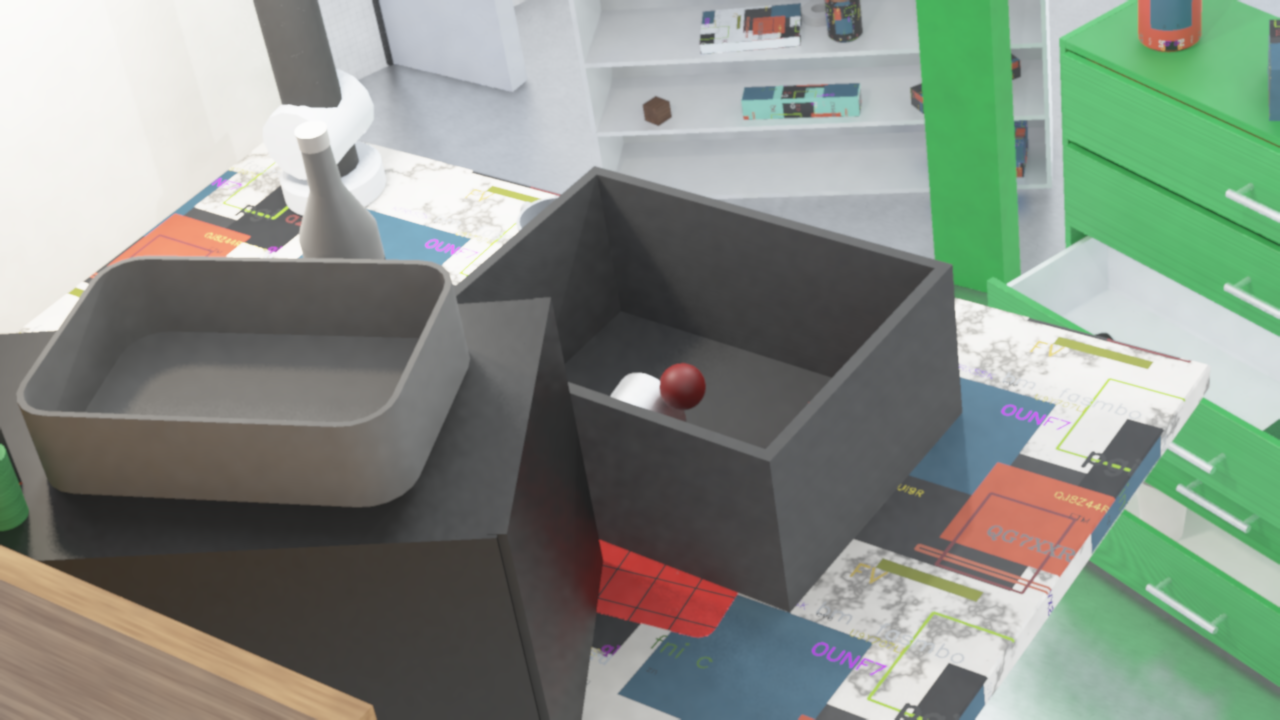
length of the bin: 0.33 m
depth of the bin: 1.83 m
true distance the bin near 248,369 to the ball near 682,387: 0.42 m
